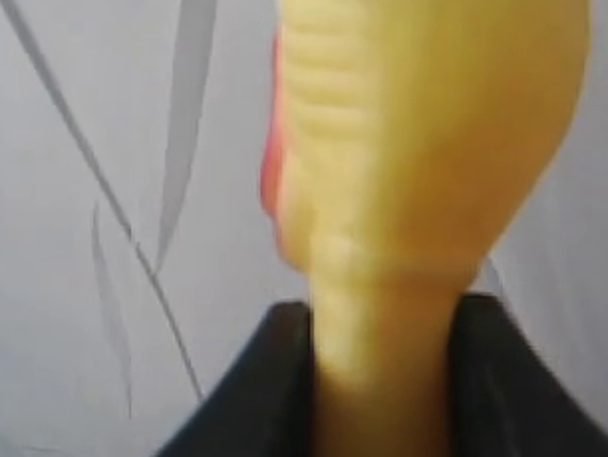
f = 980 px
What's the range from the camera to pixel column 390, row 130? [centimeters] 10 centimeters
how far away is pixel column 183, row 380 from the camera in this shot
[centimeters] 48 centimeters
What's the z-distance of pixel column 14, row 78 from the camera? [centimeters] 40 centimeters
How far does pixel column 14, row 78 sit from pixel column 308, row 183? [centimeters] 32 centimeters
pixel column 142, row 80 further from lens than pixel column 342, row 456 yep
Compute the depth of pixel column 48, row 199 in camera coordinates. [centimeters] 44 centimeters
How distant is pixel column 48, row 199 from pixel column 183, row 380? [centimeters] 11 centimeters
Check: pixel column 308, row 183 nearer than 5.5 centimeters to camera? nope
